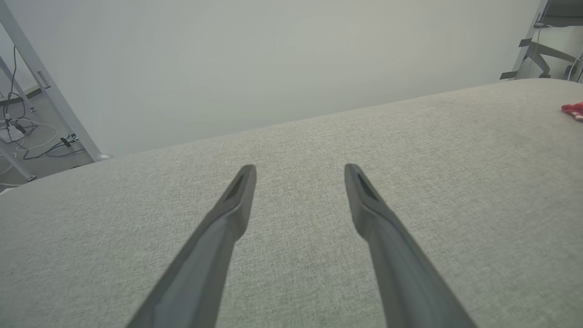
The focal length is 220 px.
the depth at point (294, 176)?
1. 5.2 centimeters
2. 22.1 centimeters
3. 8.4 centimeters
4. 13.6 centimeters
2
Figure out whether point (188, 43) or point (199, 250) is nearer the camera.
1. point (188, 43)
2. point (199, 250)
2
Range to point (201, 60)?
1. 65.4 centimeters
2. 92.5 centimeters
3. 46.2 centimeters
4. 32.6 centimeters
3
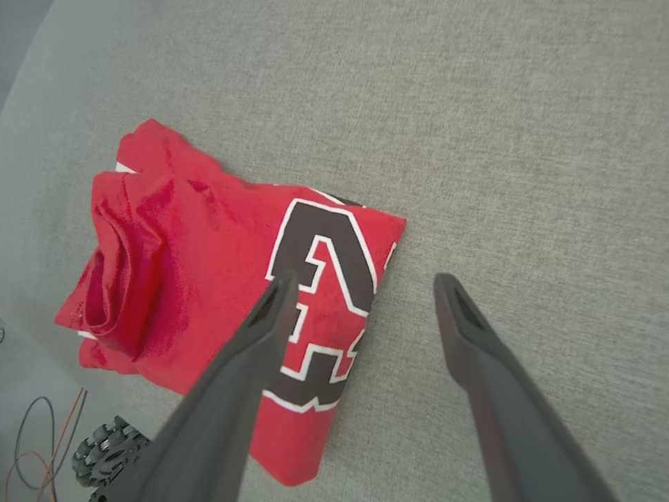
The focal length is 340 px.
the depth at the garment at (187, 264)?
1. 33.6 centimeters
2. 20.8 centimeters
2
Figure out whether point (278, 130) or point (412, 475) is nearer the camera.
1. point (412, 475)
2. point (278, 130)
1
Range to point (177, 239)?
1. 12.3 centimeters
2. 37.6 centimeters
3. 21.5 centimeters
3
